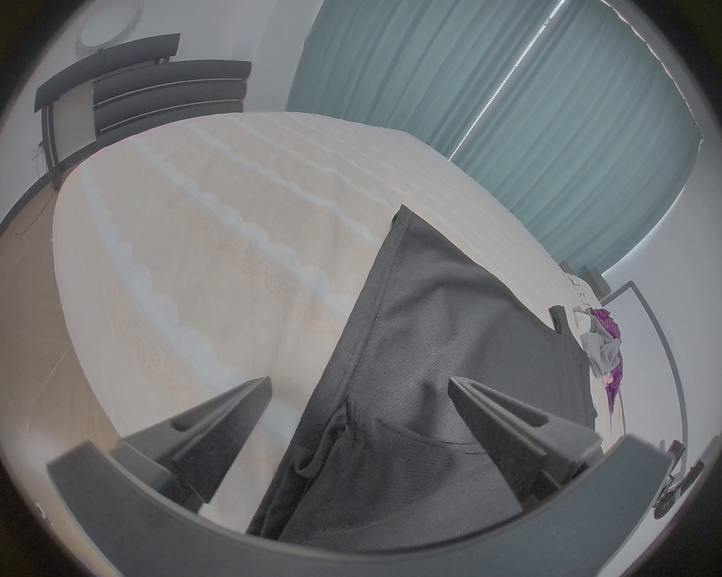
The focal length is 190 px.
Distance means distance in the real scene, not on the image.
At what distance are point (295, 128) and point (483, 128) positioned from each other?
1.401 metres

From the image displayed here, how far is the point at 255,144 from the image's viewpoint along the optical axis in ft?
0.662

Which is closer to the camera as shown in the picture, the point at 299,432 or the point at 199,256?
the point at 299,432

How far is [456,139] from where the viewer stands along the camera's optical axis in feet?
3.608

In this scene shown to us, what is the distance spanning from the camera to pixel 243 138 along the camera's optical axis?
0.658ft

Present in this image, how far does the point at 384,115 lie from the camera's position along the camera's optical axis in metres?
1.237

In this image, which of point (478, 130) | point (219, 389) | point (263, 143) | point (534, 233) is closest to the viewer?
point (219, 389)

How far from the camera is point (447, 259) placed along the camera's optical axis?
0.199 meters

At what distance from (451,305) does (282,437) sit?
15.7 cm

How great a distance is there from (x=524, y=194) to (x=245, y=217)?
1638 millimetres

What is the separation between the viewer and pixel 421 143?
876 millimetres

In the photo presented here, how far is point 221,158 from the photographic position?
160mm

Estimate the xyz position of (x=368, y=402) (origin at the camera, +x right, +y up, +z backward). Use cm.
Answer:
(0.5, -5.9, -9.2)

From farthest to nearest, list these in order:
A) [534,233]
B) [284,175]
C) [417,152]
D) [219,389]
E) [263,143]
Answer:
1. [534,233]
2. [417,152]
3. [263,143]
4. [284,175]
5. [219,389]

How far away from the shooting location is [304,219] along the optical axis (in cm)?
15.4

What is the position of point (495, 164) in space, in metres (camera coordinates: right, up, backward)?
(0.926, 0.851, -1.024)

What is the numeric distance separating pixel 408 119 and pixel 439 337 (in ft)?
5.626

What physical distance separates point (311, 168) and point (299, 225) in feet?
0.385

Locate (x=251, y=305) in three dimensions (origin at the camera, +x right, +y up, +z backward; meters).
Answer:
(-0.060, -0.010, -0.099)

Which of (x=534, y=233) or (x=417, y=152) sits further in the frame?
(x=534, y=233)

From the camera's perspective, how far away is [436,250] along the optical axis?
19.8cm

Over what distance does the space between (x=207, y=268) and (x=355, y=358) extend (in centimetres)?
10.2
